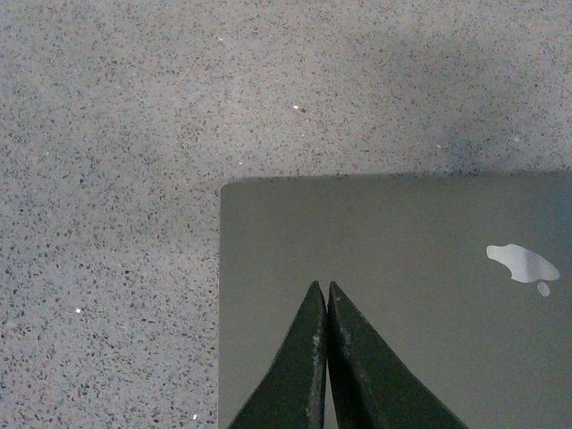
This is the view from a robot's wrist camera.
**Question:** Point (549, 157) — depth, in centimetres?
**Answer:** 29.7 centimetres

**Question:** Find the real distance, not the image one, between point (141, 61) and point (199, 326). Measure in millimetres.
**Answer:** 196 millimetres

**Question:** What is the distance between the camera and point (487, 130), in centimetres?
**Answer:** 29.4 centimetres

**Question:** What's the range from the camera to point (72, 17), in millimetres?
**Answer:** 263 millimetres

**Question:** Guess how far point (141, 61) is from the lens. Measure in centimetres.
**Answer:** 26.3 centimetres

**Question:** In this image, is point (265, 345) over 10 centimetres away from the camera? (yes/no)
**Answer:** yes

